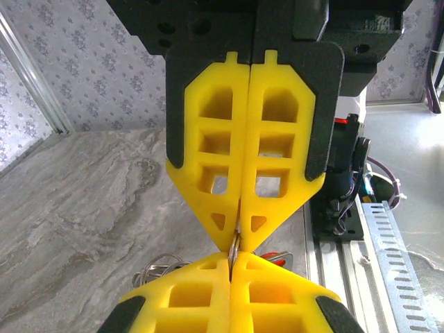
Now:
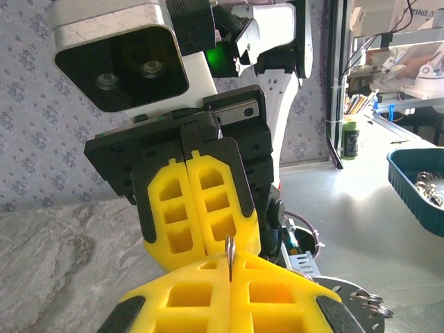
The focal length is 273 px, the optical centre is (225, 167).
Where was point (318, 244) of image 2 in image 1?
[399, 195]
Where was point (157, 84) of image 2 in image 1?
moved
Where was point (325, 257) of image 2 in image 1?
[405, 210]
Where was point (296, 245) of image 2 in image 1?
[371, 192]
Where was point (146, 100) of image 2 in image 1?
moved
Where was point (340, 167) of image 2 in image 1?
[437, 111]
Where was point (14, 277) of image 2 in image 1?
[93, 189]
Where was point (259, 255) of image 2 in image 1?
[329, 198]
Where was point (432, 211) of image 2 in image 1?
out of view
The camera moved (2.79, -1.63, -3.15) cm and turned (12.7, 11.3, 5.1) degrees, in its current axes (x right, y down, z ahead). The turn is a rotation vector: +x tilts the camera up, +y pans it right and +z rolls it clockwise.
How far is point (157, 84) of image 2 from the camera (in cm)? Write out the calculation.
Same point in image 1: it moved, so can't triangulate
Estimated depth ≈ 11.8 cm
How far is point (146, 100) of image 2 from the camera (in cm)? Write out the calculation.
Same point in image 1: it moved, so can't triangulate
Estimated depth ≈ 12.5 cm
